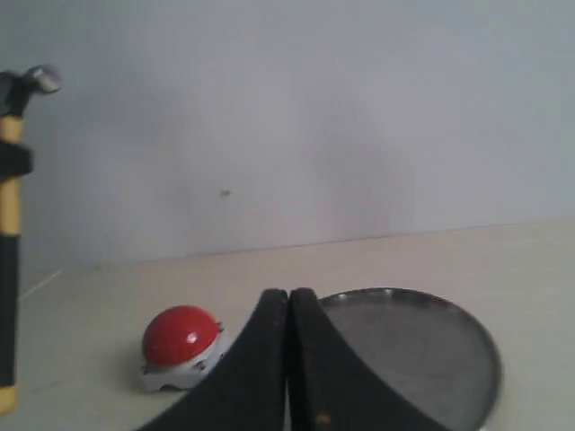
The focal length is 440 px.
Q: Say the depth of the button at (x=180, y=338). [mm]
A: 491
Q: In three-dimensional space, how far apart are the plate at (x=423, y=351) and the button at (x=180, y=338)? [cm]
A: 26.3
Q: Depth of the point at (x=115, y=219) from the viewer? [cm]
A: 89.2
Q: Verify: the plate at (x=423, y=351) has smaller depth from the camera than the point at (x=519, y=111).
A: yes
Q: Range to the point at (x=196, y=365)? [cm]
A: 49.0
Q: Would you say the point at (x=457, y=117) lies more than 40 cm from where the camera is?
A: yes
